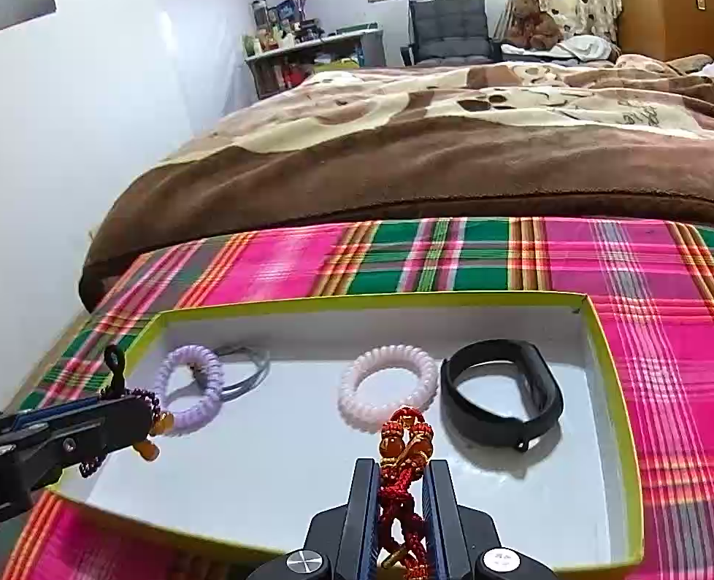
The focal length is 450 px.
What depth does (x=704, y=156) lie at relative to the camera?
588 mm

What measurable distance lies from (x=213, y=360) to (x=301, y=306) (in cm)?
6.2

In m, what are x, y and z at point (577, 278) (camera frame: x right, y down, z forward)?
(0.151, -0.012, 0.285)

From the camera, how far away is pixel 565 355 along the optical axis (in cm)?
22.4

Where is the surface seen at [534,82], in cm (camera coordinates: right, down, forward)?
(49.5, -63.1, 114.8)

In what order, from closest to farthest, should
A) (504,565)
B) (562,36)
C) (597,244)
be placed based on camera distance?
(504,565) → (597,244) → (562,36)

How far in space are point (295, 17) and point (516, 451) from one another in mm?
3047

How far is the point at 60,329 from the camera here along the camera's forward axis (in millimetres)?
1342

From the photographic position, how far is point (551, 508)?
0.158m

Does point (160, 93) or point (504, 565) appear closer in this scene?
point (504, 565)

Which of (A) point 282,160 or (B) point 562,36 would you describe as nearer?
(A) point 282,160

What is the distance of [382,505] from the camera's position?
10.9 cm

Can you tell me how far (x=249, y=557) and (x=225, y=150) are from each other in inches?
33.14

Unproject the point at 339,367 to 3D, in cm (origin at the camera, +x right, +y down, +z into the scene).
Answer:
(-1.0, 4.4, 25.7)

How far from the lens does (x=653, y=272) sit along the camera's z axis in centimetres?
27.5

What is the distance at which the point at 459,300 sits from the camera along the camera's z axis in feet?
0.796

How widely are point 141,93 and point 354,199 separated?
5.157 feet

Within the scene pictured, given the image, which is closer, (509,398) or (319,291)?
(509,398)

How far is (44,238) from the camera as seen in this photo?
1284mm

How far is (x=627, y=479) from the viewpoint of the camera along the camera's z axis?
0.135 meters

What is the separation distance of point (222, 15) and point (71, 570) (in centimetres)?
274.0

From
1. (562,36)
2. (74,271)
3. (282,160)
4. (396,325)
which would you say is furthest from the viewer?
(562,36)

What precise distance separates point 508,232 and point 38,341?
1.515m
